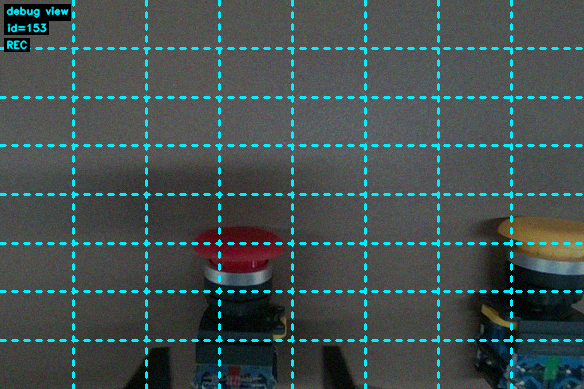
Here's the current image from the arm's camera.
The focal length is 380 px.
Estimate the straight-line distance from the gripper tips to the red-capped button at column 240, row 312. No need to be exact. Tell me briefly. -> approx 26 mm
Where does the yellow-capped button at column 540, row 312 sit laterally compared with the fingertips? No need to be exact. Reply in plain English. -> 120 mm to the right to line up with the yellow-capped button at column 540, row 312.
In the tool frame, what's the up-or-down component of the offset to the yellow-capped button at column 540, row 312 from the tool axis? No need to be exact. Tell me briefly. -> A correction of 25 mm up.
